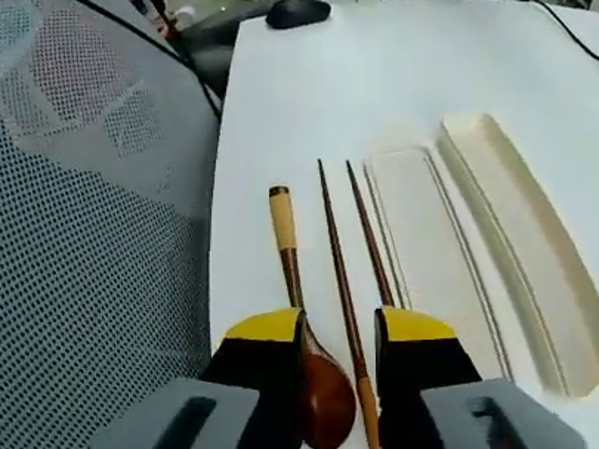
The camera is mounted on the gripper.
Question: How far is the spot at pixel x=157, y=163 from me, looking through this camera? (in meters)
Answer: The distance between the lens and the spot at pixel x=157, y=163 is 0.234 meters.

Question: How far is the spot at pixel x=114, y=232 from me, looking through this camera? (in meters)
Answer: The distance between the lens and the spot at pixel x=114, y=232 is 0.180 meters.

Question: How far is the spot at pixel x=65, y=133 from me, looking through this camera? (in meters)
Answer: The distance between the lens and the spot at pixel x=65, y=133 is 0.152 meters.

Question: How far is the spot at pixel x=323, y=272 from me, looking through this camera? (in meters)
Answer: The distance between the lens and the spot at pixel x=323, y=272 is 0.207 meters.

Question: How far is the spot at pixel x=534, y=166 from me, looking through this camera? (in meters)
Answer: The distance between the lens and the spot at pixel x=534, y=166 is 0.214 meters.

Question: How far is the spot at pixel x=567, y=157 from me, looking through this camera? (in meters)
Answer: The distance between the lens and the spot at pixel x=567, y=157 is 0.210 meters.

